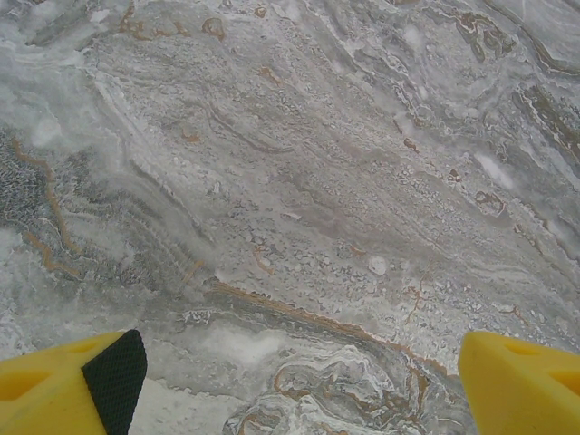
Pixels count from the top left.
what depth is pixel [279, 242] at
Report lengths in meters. 0.182
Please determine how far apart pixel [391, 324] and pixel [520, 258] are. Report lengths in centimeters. 10.2
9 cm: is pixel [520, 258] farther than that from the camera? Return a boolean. true
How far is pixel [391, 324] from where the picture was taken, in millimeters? 184
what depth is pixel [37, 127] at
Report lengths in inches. 6.6
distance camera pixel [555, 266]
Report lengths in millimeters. 226
